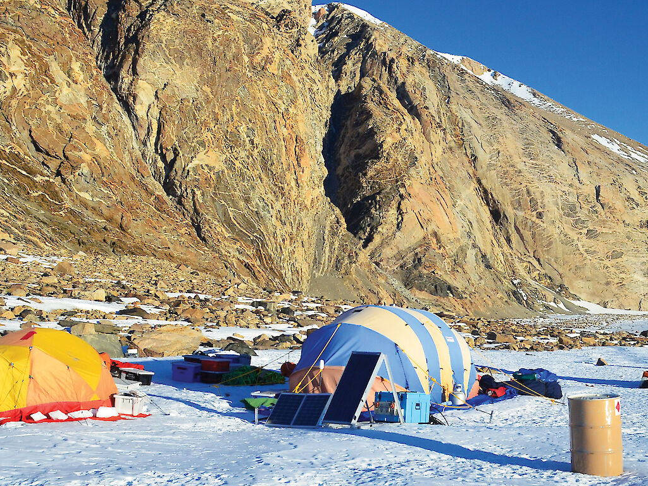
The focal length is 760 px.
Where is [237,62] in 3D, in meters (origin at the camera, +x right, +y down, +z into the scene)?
(-4.97, -10.47, 44.39)

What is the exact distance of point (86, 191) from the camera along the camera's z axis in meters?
35.0

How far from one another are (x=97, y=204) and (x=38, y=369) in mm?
25587

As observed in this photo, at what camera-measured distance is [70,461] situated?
7.73 m

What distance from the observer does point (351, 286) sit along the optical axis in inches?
1822

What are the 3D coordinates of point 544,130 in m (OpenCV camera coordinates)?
(21.64, -11.02, 73.52)

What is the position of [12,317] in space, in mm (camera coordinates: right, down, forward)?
(-7720, 1861, 19327)

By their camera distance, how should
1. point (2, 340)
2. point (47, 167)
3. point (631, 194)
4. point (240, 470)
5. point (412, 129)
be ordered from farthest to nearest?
point (631, 194), point (412, 129), point (47, 167), point (2, 340), point (240, 470)

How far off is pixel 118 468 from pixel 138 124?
115ft

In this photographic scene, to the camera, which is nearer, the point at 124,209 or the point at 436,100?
the point at 124,209

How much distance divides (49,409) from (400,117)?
4837 centimetres

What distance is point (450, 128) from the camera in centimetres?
6613

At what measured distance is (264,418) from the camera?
1069 centimetres

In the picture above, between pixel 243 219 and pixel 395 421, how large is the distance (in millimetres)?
31136

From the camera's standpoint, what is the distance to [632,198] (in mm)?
70124

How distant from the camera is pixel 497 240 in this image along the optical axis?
61.2m

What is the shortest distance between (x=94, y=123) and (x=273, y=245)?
11.1 meters

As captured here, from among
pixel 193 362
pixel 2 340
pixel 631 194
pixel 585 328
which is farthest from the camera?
pixel 631 194

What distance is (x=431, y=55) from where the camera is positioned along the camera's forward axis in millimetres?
75287

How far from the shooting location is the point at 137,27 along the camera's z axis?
42094mm

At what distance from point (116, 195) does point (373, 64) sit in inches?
1263

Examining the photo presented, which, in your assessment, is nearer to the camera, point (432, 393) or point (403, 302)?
point (432, 393)

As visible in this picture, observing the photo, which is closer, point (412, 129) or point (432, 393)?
point (432, 393)
